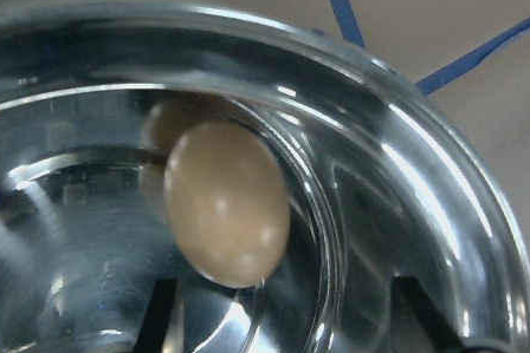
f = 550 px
the tan egg near (227,200) relative to gripper: Left 1.7 cm / up 2.7 cm / forward 2.3 cm.
